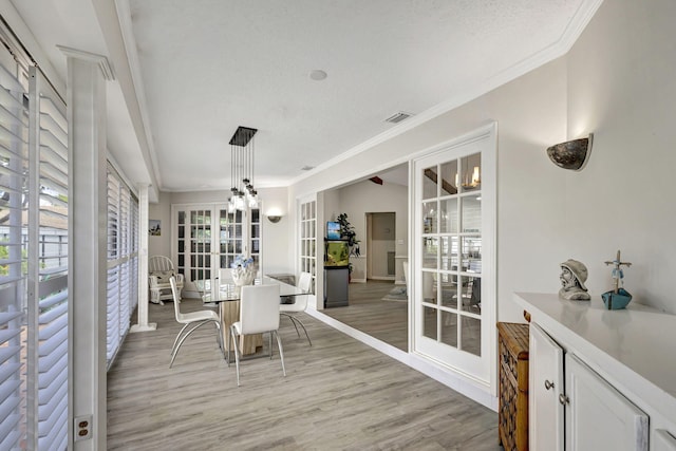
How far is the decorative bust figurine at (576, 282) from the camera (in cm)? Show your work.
Endpoints: (574, 259), (574, 300)
Real size ≈ 17.9 cm
Size in the image = 300 − 259 = 41 px
Focal length ≈ 340 px
Distance from the camera = focal length × real size / size in the image = 340 × 17.9 / 41 = 148.4 cm
